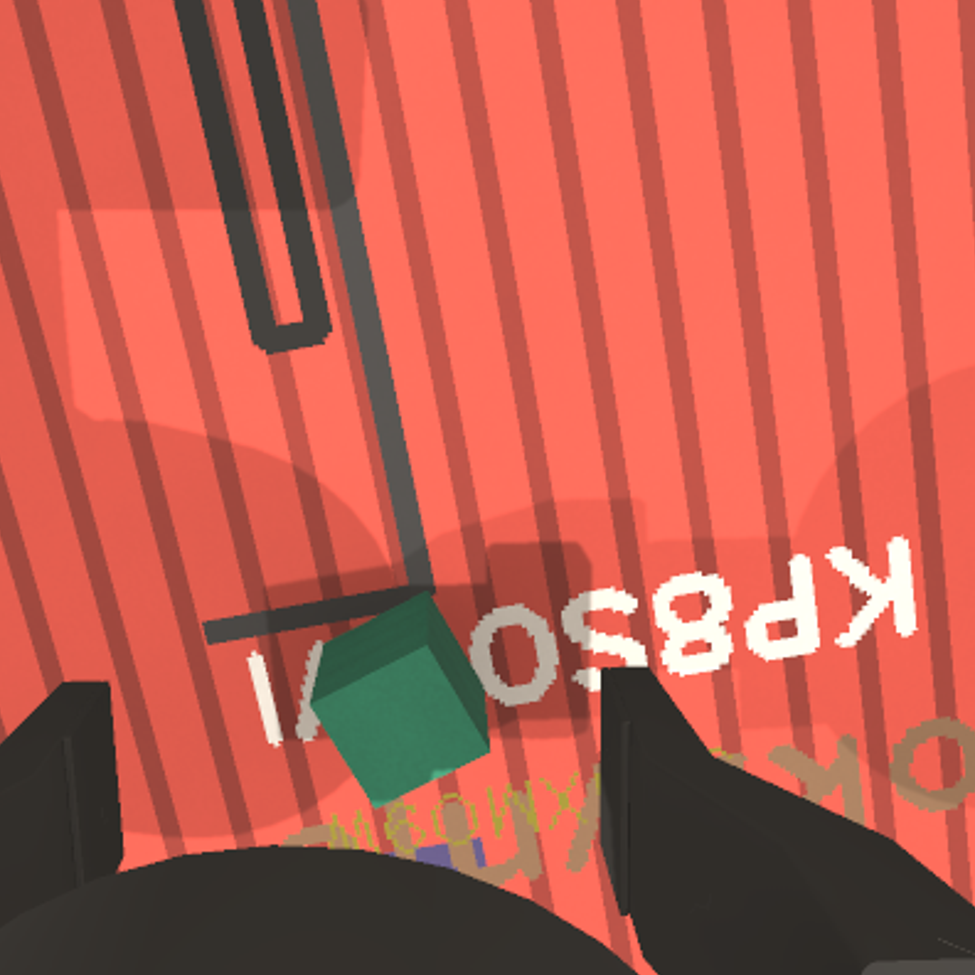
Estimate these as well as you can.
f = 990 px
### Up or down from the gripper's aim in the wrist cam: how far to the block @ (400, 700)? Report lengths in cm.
Up 0.6 centimetres

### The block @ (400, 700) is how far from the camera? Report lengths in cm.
13.0 centimetres

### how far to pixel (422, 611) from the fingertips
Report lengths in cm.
2.2 centimetres

